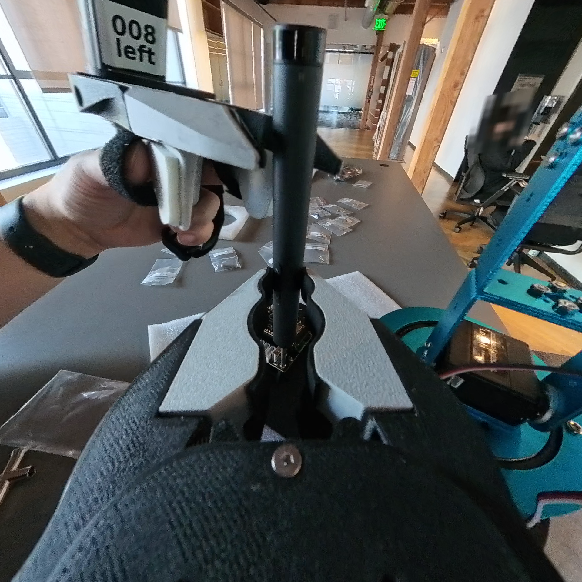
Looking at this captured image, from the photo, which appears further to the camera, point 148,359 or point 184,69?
point 184,69

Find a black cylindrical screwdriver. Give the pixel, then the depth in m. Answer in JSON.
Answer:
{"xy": [291, 188], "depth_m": 0.097}

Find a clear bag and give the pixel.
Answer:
[56,409]

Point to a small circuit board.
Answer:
(302, 341)

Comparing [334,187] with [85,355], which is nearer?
[85,355]

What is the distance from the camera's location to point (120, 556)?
3.9cm

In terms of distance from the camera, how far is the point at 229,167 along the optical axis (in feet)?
0.50

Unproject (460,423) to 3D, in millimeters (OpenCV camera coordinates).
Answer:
(42, 33, 60)

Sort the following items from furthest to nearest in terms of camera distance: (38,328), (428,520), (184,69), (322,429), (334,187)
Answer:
(184,69) > (334,187) > (38,328) > (322,429) > (428,520)

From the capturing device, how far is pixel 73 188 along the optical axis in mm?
151

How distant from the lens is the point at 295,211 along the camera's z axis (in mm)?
104

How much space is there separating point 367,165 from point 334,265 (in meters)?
0.66

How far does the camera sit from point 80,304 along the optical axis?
0.29 meters

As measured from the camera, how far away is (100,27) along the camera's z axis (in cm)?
13.9

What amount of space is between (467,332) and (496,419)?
0.144ft

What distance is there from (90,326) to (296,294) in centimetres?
25.4

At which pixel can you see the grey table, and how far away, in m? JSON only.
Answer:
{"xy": [393, 236], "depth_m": 0.461}

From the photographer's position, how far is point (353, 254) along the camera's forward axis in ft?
1.33

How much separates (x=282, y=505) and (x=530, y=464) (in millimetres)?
138

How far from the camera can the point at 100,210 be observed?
0.539 ft

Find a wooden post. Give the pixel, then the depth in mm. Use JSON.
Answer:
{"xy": [447, 94], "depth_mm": 2120}

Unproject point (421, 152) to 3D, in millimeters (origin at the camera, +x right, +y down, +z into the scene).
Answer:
(1292, -1373, 2412)
